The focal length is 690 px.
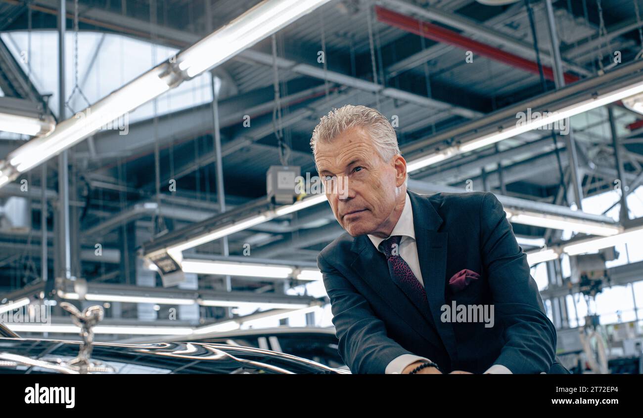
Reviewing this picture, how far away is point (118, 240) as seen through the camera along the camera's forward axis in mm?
13422

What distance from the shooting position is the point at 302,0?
3.00 m

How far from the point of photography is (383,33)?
8.98 m

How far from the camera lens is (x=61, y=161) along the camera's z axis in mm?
6586

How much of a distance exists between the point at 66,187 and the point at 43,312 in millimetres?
3059

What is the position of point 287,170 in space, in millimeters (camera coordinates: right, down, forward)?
(-275, -306, 5516)

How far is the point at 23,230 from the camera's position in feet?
31.7

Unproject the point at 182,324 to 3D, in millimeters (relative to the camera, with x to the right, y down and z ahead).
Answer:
(-2210, 1833, 10961)

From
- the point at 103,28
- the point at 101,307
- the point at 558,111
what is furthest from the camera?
the point at 103,28

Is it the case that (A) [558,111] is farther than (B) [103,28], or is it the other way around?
(B) [103,28]

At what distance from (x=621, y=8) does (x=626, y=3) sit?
108 mm

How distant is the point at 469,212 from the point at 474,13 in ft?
24.2

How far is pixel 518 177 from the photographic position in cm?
1279

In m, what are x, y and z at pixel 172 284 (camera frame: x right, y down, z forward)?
(-1.41, 0.72, 6.52)

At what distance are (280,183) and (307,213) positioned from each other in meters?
7.05

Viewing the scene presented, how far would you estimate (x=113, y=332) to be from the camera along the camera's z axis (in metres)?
10.2

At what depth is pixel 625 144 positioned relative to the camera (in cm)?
1354

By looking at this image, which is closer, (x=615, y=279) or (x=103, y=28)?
(x=103, y=28)

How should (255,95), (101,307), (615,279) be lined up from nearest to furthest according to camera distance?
1. (101,307)
2. (255,95)
3. (615,279)

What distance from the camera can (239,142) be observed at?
34.6ft

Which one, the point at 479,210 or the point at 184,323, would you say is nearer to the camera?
the point at 479,210

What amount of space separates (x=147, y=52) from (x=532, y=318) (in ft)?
29.3

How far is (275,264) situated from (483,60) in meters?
4.98
